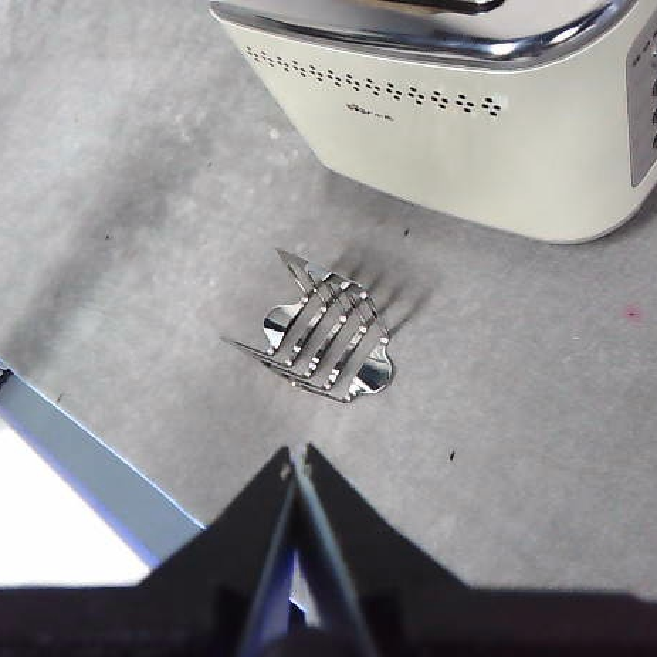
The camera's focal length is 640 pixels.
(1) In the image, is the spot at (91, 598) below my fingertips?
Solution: Yes.
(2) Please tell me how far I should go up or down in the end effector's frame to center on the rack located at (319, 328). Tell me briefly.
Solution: Go 9.0 cm down.
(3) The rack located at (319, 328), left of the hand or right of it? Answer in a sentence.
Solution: To grasp the rack located at (319, 328), the jaws have to slide right.
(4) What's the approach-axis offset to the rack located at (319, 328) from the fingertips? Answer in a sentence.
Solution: The rack located at (319, 328) lies ahead of the gripper tips, along the gripper axis, by 33.3 cm.
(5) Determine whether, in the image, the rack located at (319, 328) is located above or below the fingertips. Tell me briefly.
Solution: In the image, the rack located at (319, 328) is above the fingertips.
